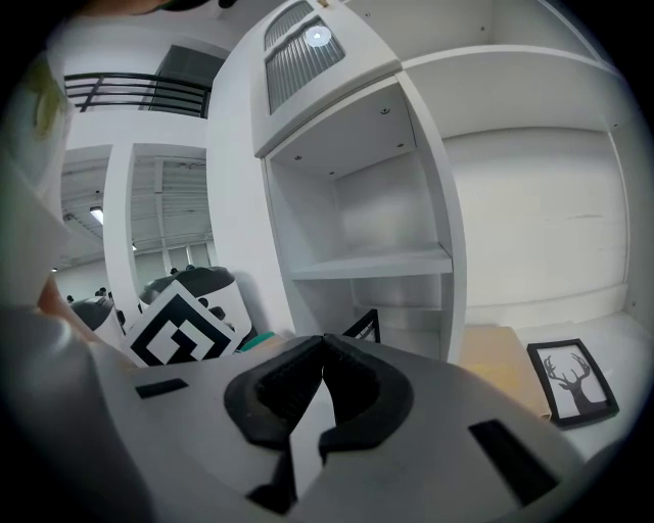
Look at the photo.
The depth at point 410,290 is 15.6in.
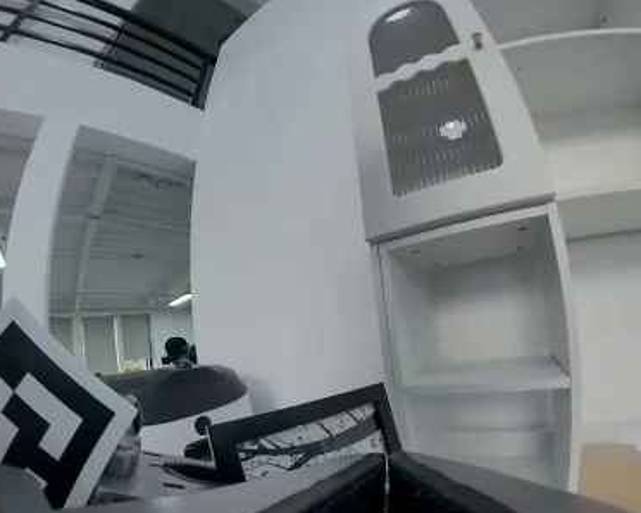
The depth at point 298,446 is 6.0in.
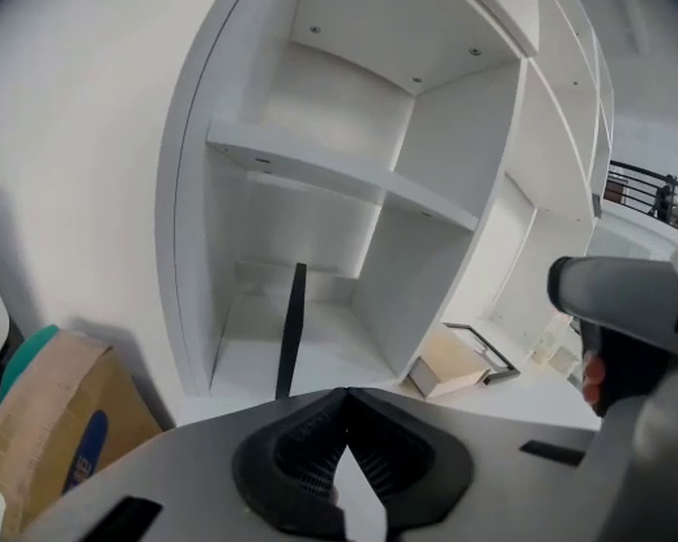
The depth at point 457,282 is 8.6in.
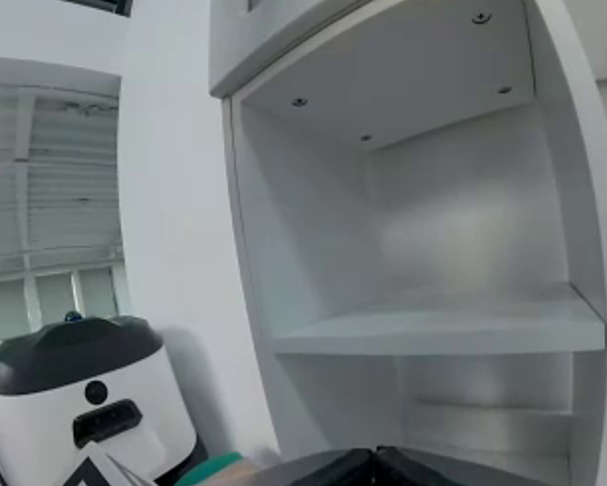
The depth at point 256,336 is 11.2in.
